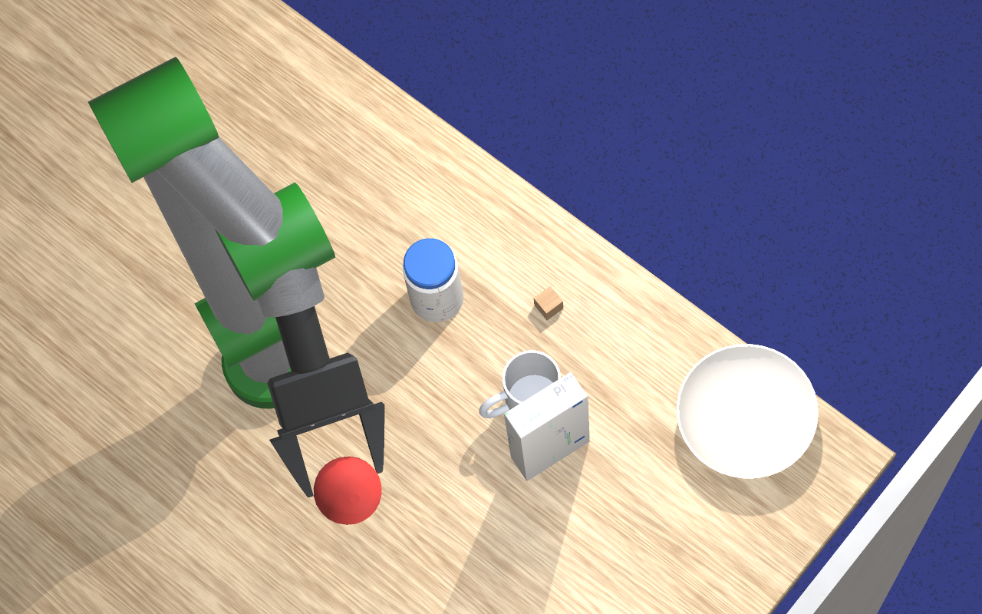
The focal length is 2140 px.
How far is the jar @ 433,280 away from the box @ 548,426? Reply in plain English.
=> It's about 0.8 ft.
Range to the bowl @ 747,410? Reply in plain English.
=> Close to 8.6 ft.
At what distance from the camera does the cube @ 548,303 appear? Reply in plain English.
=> Somewhere near 8.8 ft.
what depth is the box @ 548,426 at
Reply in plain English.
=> I'd say 8.1 ft.
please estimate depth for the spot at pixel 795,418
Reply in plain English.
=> The depth is 8.6 ft.
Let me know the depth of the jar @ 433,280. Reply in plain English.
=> It's roughly 8.5 ft from the lens.
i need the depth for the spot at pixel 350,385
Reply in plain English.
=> Depth: 7.3 ft.
